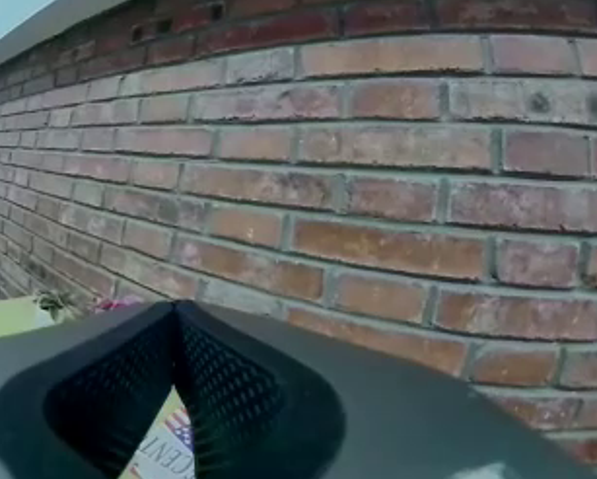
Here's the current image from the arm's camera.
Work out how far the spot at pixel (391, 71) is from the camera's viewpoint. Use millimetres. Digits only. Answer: 341
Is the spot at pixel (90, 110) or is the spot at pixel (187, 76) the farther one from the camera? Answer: spot at pixel (90, 110)
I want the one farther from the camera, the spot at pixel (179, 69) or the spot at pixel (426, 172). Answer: spot at pixel (179, 69)
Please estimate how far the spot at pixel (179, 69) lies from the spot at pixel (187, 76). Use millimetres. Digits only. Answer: 25
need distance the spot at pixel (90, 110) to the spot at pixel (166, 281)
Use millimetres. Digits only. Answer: 410
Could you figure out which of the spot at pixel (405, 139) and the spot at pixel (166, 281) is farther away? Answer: spot at pixel (166, 281)
